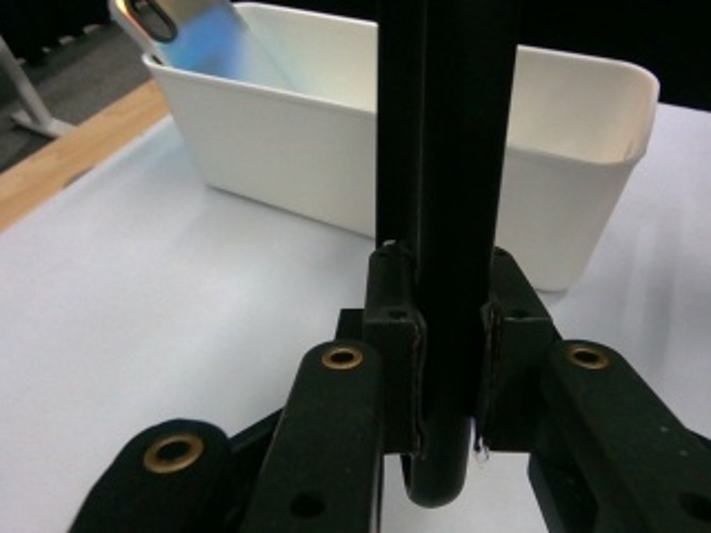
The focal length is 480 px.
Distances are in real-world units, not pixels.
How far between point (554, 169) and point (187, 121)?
21.8 centimetres

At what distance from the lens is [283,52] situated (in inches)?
13.54

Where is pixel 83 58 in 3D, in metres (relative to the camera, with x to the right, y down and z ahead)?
(-1.082, -0.830, 2.001)

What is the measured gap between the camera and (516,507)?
198 mm

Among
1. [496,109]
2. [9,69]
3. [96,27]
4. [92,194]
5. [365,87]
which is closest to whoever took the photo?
[496,109]

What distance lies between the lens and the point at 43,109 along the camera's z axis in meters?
1.581

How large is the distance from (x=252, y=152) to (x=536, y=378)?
0.838 ft

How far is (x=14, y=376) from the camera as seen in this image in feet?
0.860

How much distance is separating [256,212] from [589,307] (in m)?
0.219

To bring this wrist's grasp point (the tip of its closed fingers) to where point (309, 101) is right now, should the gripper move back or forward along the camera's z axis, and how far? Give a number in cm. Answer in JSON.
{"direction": "forward", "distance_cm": 13.1}

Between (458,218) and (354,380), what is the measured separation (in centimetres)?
2.8

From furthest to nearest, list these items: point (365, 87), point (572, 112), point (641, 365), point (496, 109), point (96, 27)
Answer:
point (96, 27)
point (365, 87)
point (572, 112)
point (641, 365)
point (496, 109)

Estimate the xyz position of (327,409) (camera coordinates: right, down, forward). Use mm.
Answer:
(-3, 18, 62)

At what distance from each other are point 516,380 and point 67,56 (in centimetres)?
243.0

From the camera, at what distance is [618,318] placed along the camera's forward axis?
25.3 cm

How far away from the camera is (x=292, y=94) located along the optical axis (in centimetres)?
24.7

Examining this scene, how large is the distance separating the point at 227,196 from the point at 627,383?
0.318 meters

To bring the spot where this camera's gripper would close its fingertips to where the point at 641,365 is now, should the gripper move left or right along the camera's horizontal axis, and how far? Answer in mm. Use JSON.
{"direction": "right", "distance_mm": 127}

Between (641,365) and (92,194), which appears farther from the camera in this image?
(92,194)

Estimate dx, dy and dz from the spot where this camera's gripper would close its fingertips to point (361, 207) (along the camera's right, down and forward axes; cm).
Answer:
(-1.4, -4.2, 17.1)

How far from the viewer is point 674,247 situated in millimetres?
284

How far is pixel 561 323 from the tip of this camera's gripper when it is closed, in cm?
17.1

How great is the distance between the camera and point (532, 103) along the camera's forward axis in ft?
0.929

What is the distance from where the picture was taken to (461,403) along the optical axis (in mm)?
79

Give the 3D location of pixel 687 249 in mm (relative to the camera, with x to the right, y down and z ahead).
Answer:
(205, -10, 282)

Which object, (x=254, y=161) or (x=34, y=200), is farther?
(x=34, y=200)

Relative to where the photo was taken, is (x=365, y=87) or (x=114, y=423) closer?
(x=114, y=423)
